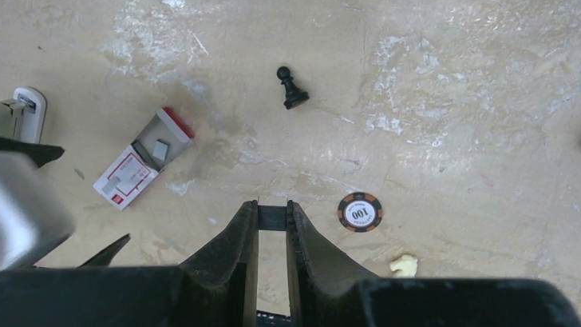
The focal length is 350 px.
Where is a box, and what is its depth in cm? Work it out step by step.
Location: (164, 137)
Opposite edges: (129, 146), (158, 171)
Apparent size = √((158 - 129)² + (171 - 146)²) = 38 px
Real size ≈ 3.6 cm
Distance from the camera = focal length × real size / apparent size = 350 × 3.6 / 38 = 33.2 cm
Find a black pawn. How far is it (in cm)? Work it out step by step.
Location: (296, 96)
Opposite edges: (280, 67), (298, 104)
Apparent size = √((298 - 280)² + (104 - 67)²) = 41 px
Real size ≈ 3.4 cm
Distance from the camera = focal length × real size / apparent size = 350 × 3.4 / 41 = 29.0 cm
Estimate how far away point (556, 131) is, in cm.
25.7
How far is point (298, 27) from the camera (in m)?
0.27
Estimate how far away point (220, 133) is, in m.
0.31
